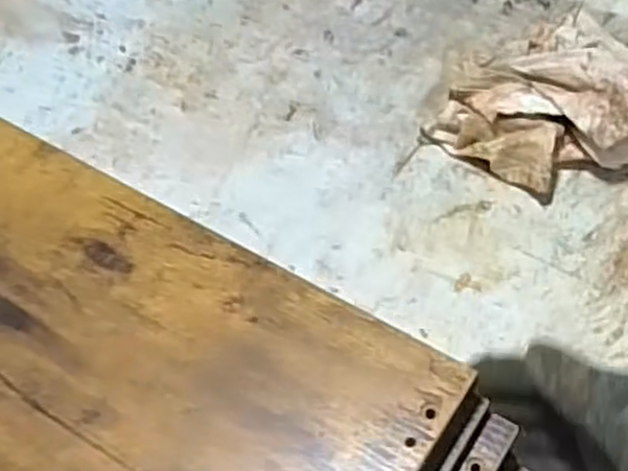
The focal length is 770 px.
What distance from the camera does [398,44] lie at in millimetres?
659

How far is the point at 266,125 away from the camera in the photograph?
62.6 centimetres

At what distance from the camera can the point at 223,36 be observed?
0.699m

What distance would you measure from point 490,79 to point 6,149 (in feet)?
1.090

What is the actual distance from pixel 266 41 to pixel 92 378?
410 millimetres

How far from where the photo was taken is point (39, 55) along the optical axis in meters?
0.716

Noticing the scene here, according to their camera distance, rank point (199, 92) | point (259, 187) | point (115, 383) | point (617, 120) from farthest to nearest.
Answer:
point (199, 92) > point (259, 187) > point (617, 120) > point (115, 383)

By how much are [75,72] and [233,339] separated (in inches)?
16.64

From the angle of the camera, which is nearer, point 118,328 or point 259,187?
point 118,328

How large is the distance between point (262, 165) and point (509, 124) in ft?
0.629

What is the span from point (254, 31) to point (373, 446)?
0.471 meters

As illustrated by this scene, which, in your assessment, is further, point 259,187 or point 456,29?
point 456,29

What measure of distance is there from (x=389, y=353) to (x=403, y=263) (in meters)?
0.202

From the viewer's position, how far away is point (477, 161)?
56.9cm

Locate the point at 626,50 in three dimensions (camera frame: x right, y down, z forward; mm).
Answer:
(245, -145, 580)

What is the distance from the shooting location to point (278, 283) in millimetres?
367

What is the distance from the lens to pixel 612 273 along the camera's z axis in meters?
0.502

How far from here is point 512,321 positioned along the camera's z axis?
494 mm

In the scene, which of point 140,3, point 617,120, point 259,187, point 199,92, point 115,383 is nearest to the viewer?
point 115,383

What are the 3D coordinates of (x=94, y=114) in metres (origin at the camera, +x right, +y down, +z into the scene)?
(-0.178, -0.099, 0.666)

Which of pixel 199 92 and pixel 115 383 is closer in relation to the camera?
pixel 115 383

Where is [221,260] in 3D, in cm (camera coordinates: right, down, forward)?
(-4.4, 1.3, 37.9)

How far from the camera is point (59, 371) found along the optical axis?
0.359 m
